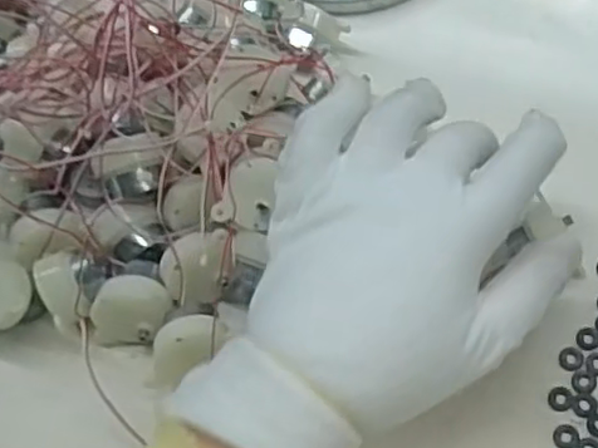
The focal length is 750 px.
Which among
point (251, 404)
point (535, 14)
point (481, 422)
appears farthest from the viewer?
point (535, 14)

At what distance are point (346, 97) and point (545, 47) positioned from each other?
152 millimetres

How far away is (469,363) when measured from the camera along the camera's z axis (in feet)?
0.861

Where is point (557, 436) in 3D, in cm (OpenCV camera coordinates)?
(10.5, 8.7, 29.3)

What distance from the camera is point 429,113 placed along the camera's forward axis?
0.314m

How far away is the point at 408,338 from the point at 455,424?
0.074m

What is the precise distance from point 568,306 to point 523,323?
0.059 metres

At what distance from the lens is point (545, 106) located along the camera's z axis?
37.6 centimetres

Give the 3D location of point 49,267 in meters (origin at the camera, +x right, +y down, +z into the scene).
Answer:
(-0.105, 0.019, 0.363)

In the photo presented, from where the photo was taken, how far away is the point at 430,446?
30.6 centimetres

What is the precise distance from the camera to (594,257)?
327 mm

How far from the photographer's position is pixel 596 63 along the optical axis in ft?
1.254

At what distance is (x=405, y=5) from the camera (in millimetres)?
434

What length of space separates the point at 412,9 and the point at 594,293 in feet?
0.670

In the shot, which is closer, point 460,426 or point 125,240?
point 460,426

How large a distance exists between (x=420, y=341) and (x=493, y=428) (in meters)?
0.075

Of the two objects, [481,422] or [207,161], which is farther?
[207,161]

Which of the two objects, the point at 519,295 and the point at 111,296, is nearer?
the point at 519,295

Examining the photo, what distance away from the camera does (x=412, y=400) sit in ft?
0.840

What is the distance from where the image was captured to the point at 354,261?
0.261m

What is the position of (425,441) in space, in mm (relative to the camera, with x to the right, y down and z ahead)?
(53, 90, 308)

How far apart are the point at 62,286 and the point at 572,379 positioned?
22.6 centimetres

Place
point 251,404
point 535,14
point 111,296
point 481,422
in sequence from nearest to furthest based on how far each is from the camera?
point 251,404
point 481,422
point 111,296
point 535,14
